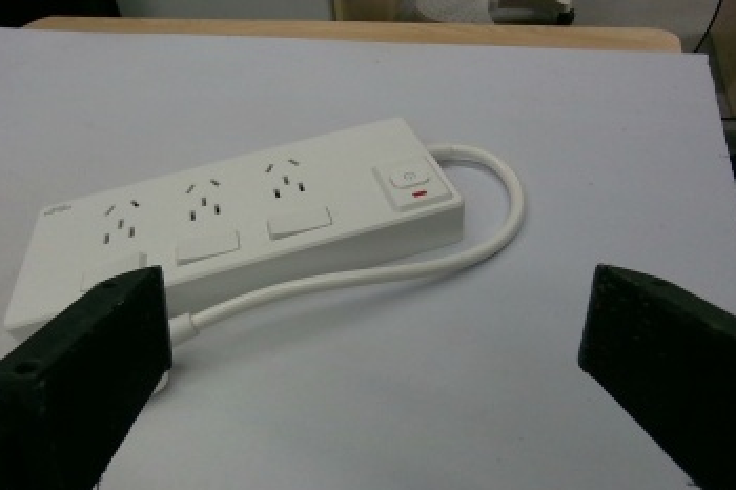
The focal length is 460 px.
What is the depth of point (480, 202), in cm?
24.5
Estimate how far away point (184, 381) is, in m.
0.194
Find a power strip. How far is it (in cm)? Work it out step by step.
Position in the image: (335, 202)
Edge pixels: (14, 286), (442, 175)
Apparent size = √((442 - 14)² + (286 - 175)²) = 442 px
True size ≈ 20.9 cm
Distance from the camera = focal length · true size / apparent size = 460 · 20.9 / 442 = 21.8 cm
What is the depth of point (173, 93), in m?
0.386
